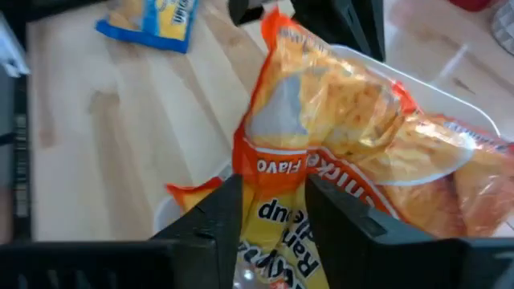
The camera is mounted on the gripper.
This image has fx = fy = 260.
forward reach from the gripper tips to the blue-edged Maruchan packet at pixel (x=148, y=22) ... 26 cm.
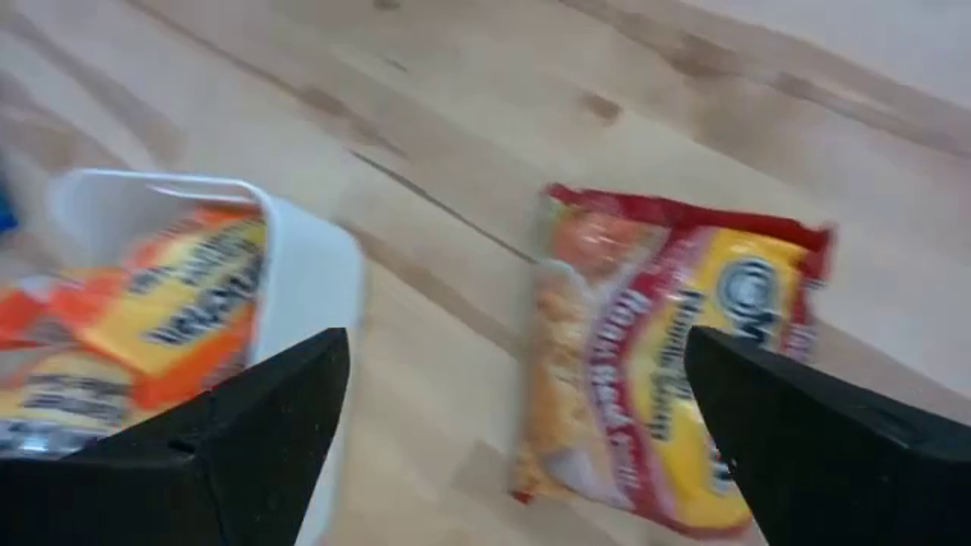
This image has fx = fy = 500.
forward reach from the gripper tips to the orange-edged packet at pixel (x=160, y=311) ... 8 cm.
